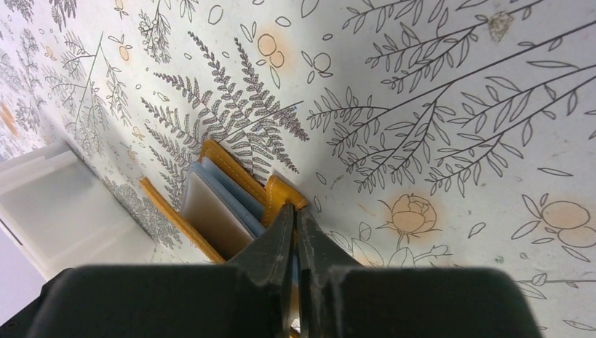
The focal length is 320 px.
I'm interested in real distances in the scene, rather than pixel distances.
For the log: distance between the spot at pixel (84, 252) and the spot at pixel (241, 144)? A rough figure will do.
8 in
Is the spot at pixel (137, 104) nearer the camera than the spot at pixel (101, 119), or is it the reverse?
The spot at pixel (137, 104)
Where along the depth axis is the spot at pixel (510, 215), counting from the camera? A rough figure will do.
4 in
